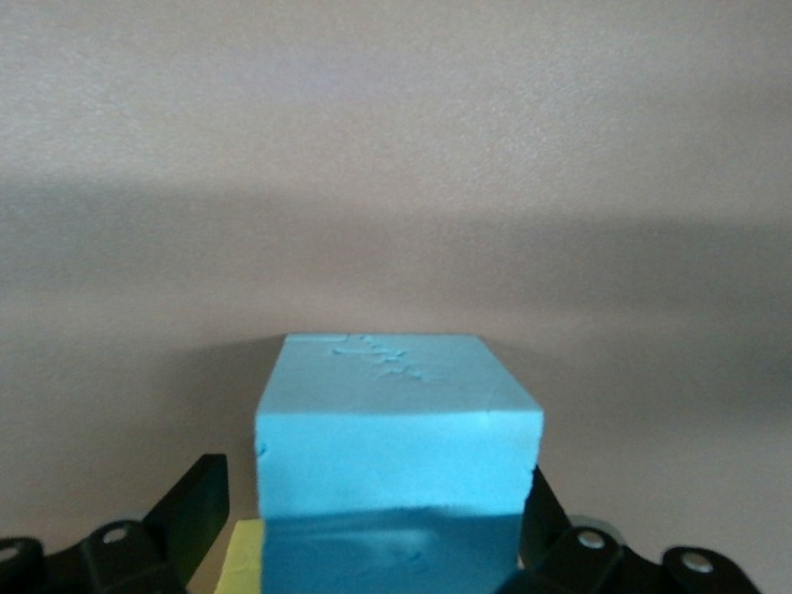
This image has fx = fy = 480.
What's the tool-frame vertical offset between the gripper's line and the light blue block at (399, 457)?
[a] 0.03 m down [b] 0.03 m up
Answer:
[b] 0.03 m up
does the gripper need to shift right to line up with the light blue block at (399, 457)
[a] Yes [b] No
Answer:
[a] Yes
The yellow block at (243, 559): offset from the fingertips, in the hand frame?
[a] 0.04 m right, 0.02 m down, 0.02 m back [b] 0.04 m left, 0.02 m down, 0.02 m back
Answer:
[b] 0.04 m left, 0.02 m down, 0.02 m back
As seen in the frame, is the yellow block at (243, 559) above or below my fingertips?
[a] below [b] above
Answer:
[a] below
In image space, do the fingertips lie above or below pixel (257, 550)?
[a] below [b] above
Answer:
[b] above
